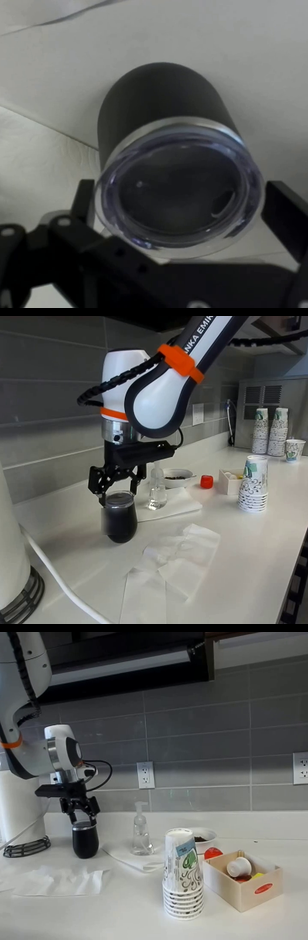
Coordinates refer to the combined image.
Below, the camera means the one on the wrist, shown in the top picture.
Seen from the camera, of the lid located at (x=181, y=194) and the point at (x=114, y=90) the further one is the point at (x=114, y=90).
The camera sees the point at (x=52, y=100) at a depth of 9.8 in.
From the look of it, the point at (x=297, y=126) is 11.6 in from the camera.
